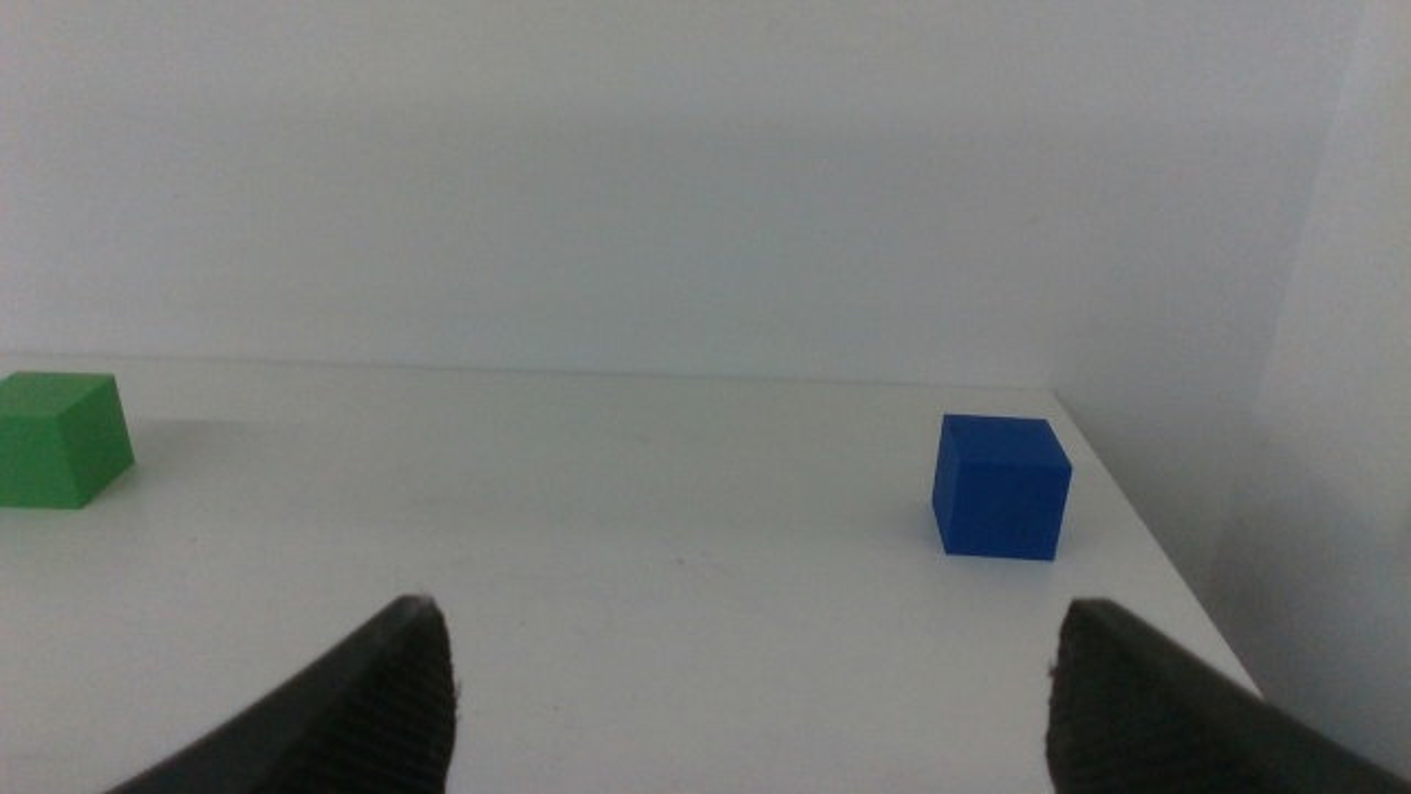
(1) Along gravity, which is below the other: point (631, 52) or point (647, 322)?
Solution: point (647, 322)
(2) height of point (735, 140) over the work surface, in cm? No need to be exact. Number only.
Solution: 16
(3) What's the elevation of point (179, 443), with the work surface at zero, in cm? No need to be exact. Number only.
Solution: 0
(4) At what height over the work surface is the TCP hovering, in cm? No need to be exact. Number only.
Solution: 18
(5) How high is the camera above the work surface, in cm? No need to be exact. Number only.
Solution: 26
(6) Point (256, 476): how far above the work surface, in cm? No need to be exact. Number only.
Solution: 0
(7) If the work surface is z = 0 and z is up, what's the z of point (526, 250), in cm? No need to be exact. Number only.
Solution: 8
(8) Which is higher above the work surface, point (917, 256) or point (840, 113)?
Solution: point (840, 113)
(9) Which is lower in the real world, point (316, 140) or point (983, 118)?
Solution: point (316, 140)
